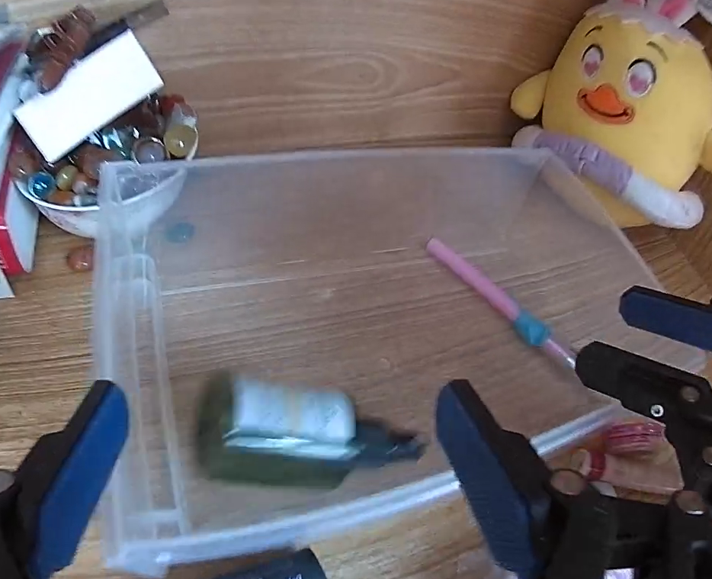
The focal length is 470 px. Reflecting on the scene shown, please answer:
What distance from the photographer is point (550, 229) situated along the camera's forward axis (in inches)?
10.97

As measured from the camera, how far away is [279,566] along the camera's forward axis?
14.3 cm

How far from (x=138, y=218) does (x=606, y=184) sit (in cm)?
29.2

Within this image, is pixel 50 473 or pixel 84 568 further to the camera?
pixel 84 568

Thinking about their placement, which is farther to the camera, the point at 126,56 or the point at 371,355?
the point at 371,355

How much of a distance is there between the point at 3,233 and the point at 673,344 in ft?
1.107

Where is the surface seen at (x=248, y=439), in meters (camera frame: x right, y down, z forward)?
(-0.035, 0.051, 0.149)

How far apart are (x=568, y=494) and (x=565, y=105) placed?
0.329 meters

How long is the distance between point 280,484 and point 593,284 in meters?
0.202

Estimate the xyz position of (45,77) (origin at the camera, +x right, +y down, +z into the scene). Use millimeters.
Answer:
(-130, -91, 152)

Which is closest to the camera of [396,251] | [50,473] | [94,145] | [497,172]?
[50,473]

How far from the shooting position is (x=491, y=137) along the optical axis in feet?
1.364

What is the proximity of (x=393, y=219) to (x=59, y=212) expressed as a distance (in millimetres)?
180

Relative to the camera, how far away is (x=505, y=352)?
255 millimetres

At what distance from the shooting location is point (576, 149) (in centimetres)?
29.3

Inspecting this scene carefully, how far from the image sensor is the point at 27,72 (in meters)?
0.183

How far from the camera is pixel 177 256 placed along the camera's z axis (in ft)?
0.765

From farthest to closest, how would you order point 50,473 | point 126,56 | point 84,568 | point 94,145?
1. point 94,145
2. point 126,56
3. point 84,568
4. point 50,473

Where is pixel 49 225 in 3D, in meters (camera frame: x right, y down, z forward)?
(-0.190, -0.039, 0.246)

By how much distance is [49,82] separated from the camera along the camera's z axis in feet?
0.505

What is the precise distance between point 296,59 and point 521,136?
0.190 m

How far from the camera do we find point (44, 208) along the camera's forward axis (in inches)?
7.59

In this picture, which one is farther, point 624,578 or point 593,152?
point 593,152
